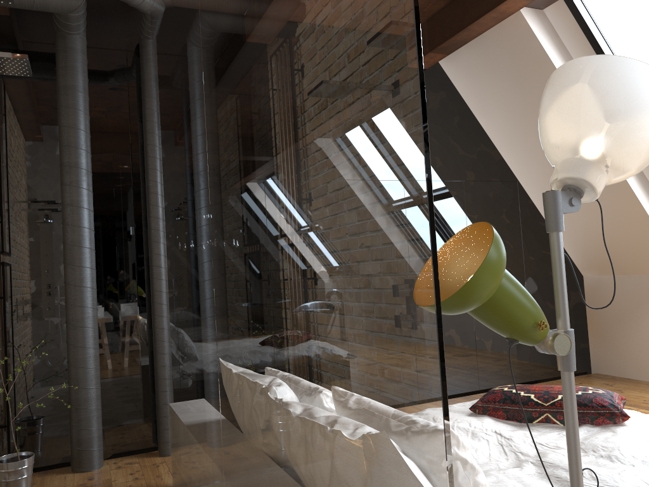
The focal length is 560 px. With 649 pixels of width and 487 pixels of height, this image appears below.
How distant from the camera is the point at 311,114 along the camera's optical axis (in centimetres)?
115

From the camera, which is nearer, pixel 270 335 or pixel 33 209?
pixel 270 335

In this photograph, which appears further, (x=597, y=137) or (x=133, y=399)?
(x=133, y=399)

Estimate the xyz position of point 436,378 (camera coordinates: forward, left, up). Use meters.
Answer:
(0.77, -0.15, -0.19)

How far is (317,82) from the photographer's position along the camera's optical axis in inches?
43.9

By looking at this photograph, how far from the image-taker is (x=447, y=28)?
15.3ft

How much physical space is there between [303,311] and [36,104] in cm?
356

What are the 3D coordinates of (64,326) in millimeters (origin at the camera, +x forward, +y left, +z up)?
(3936, 1818, -584)

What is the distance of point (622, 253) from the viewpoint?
17.4ft

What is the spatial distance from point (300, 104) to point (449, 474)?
783 millimetres

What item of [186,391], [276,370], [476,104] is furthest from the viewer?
[476,104]

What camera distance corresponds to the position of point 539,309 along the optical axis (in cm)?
98

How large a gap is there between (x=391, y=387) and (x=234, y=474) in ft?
3.94

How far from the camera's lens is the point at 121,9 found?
424 centimetres

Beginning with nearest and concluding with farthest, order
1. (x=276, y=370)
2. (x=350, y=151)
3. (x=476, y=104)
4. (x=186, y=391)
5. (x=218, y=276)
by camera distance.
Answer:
(x=350, y=151) → (x=276, y=370) → (x=218, y=276) → (x=186, y=391) → (x=476, y=104)

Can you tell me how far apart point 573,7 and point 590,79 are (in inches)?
151

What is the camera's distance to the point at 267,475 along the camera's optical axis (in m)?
1.52

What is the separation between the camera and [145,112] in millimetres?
4041

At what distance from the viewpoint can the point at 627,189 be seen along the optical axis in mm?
4760

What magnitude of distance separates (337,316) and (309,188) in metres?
0.28

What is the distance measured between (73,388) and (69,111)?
1.86 meters

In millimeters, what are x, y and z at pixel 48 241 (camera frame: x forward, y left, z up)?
(3934, 1932, 11)
